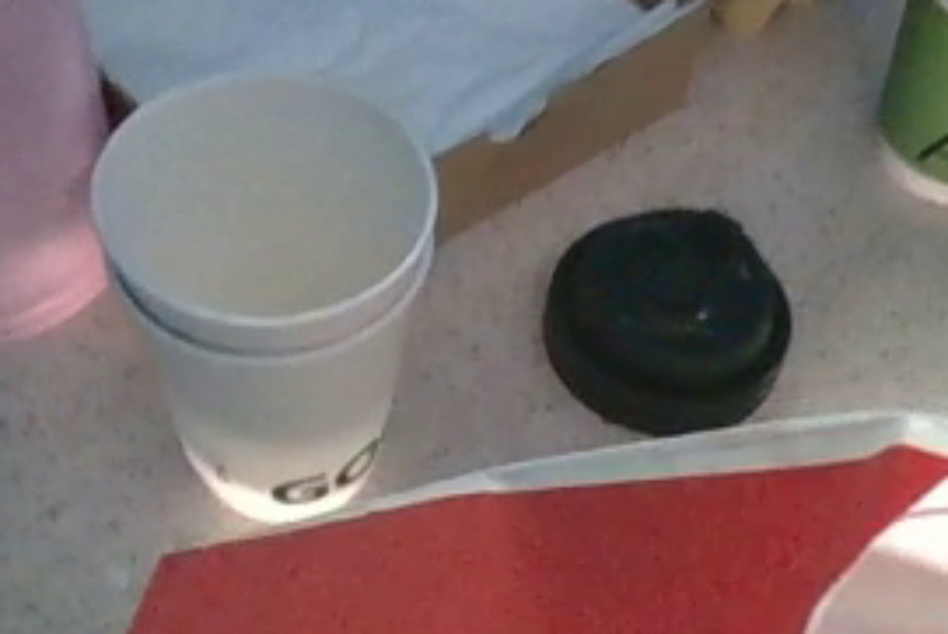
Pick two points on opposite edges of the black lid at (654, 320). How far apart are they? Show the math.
True span ≈ 8.9 cm
Endpoints: (543, 320), (792, 320)
Span in pixels = 792 − 543 = 249 px
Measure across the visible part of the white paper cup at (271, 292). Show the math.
True span ≈ 7.8 cm
Endpoints: (150, 342), (435, 226)
Span in pixels = √((435 − 150)² + (342 − 226)²) = 308 px
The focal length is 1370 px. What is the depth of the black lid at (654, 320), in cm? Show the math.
Depth = focal length × true span ÷ span in pixels = 1370 × 8.9 ÷ 249 = 49.0 cm
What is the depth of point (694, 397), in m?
0.472
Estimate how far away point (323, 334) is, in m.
0.343
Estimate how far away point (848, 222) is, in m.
0.558
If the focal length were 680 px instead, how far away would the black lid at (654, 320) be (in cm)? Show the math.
Depth = focal length × true span ÷ span in pixels = 680 × 8.9 ÷ 249 = 24.3 cm
